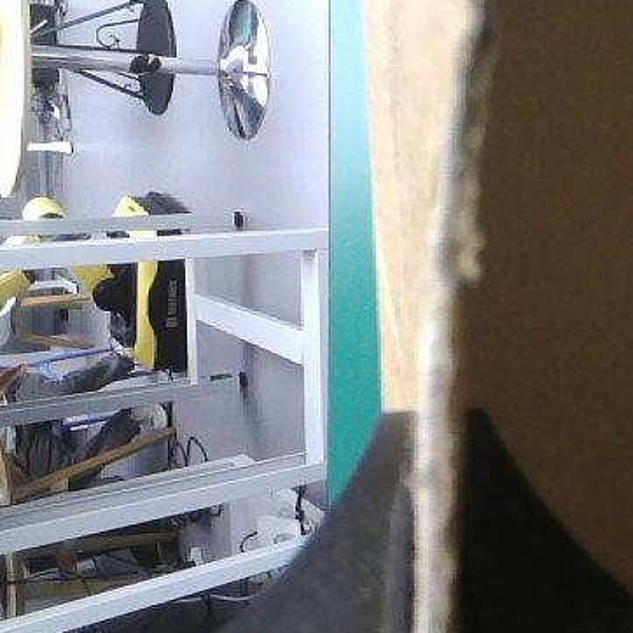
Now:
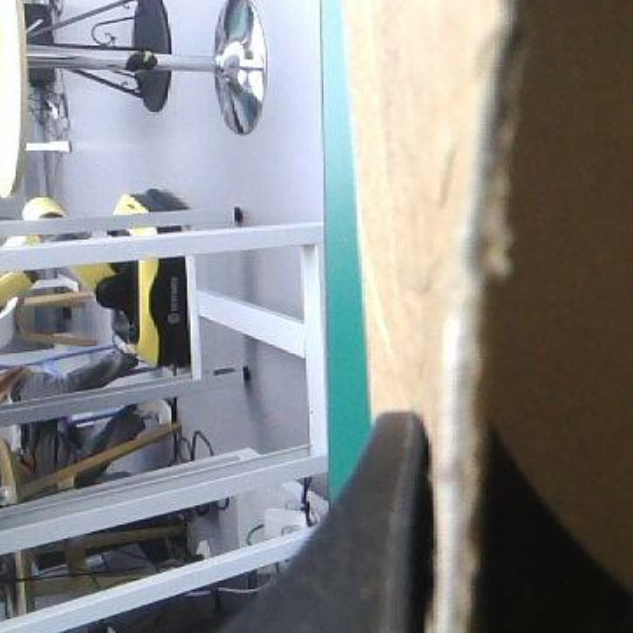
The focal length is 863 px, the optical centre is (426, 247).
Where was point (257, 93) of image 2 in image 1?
[261, 98]
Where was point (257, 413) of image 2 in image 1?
[253, 419]
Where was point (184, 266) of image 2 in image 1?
[183, 270]
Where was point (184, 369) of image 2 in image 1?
[180, 374]
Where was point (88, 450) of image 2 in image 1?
[82, 453]
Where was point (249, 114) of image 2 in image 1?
[251, 118]
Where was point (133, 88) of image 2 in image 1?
[136, 90]
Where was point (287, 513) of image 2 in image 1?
[281, 521]
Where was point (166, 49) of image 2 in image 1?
[171, 52]
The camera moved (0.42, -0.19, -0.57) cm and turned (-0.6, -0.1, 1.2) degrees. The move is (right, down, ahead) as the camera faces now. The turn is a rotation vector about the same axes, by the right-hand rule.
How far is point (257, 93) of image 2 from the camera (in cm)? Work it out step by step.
Match in image 1: (261, 98)
Lens distortion: small
Without the rotation = (261, 98) rotated by (0.6, 0.1, -1.2) degrees = (259, 92)
Shift in x = 259 - 257 = 2 px, too small to triangulate
Estimated depth ≈ 262.2 cm
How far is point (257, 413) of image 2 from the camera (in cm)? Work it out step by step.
Match in image 1: (253, 419)
Lens distortion: small
Without the rotation = (253, 419) rotated by (0.6, 0.1, -1.2) degrees = (258, 413)
Shift in x = 258 - 257 = 1 px, too small to triangulate
Estimated depth ≈ 283.4 cm
